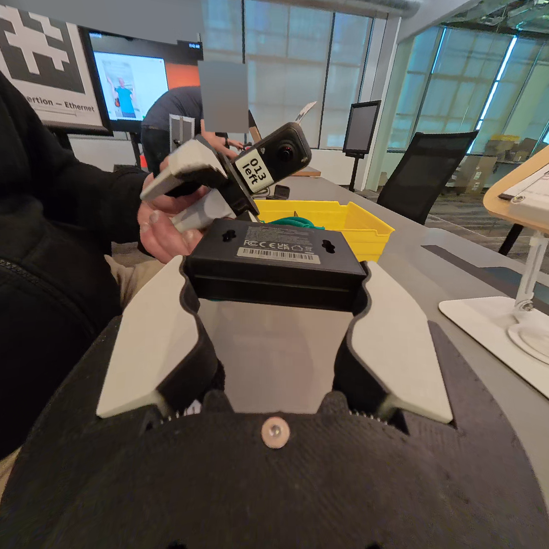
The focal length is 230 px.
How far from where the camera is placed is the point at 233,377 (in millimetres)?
258

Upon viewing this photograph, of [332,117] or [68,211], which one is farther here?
[332,117]

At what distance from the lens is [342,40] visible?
4040 mm

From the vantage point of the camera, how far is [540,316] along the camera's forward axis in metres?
0.368

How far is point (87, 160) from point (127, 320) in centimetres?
487.1

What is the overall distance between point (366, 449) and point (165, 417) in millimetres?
51

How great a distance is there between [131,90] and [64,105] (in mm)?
3193

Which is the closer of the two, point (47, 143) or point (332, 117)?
point (47, 143)

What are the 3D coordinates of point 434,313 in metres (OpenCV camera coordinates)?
(0.259, 0.063, 0.373)

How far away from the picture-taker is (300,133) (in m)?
0.227

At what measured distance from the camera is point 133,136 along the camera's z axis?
303.7cm

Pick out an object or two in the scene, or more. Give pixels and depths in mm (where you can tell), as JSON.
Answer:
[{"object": "black chair", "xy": [421, 175], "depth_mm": 1208}, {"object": "bending person", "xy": [168, 110], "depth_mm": 1563}, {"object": "grey table", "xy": [416, 267], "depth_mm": 513}, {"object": "black switch", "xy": [273, 252], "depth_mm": 117}, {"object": "yellow bin", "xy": [365, 228]}]

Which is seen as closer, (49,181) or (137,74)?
(49,181)

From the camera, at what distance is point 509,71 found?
168.12 inches

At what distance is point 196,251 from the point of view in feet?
0.370

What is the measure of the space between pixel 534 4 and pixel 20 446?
20.679 ft

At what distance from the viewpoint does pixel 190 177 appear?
0.140 meters

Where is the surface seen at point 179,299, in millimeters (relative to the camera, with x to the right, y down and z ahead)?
(-37, 10, 91)
